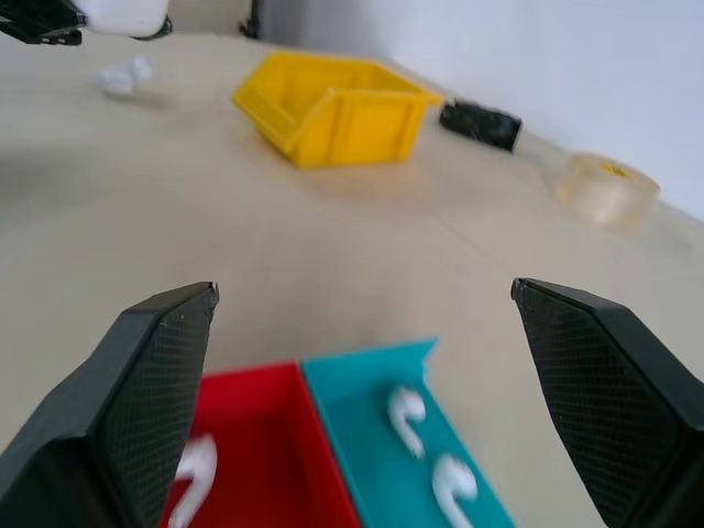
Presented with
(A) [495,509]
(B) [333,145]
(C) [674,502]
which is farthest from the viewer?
(B) [333,145]

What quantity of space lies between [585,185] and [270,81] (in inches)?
15.60

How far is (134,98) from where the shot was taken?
0.51 meters

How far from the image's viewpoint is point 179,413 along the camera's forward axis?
7.7 centimetres

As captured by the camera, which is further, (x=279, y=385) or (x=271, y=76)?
(x=271, y=76)

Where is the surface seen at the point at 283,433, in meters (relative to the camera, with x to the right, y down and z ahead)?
(-0.029, 0.080, 0.202)

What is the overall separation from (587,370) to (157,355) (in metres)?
0.07

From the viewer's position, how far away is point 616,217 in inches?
19.93

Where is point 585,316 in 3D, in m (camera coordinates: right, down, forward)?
(0.042, 0.009, 0.075)

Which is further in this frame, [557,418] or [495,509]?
[495,509]

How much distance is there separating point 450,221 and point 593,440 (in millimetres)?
387

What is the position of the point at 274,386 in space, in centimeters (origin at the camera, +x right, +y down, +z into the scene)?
(-3.3, 5.7, 19.8)

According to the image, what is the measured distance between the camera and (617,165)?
1.783ft

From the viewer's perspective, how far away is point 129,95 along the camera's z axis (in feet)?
1.64

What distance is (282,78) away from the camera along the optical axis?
458mm

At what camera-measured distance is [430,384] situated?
9.87 inches

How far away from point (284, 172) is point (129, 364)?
415 mm

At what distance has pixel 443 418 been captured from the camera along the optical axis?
0.22 meters

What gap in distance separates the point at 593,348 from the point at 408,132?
41.5 cm

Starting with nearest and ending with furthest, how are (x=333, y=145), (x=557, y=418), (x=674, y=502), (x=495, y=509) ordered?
(x=674, y=502)
(x=557, y=418)
(x=495, y=509)
(x=333, y=145)

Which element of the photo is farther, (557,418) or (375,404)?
(375,404)

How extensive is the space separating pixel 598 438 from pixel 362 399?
0.16 meters

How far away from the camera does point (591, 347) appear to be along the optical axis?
0.239ft
